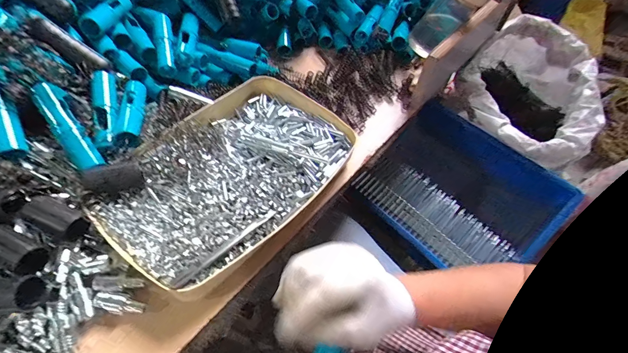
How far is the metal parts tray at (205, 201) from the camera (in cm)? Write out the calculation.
Endpoints: (133, 266), (321, 113)
Actual span ≈ 34.6 cm
Span in pixels = √((321 - 133)² + (266 - 113)²) = 242 px
Focal length ≈ 320 px
Distance from the camera = focal length · actual span / span in pixels = 320 · 34.6 / 242 = 45.8 cm
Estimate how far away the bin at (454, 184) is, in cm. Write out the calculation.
Endpoints: (403, 129), (538, 252)
Actual span ≈ 39.1 cm
Span in pixels = √((538 - 403)² + (252 - 129)²) = 183 px
Distance from the camera = focal length · actual span / span in pixels = 320 · 39.1 / 183 = 68.4 cm
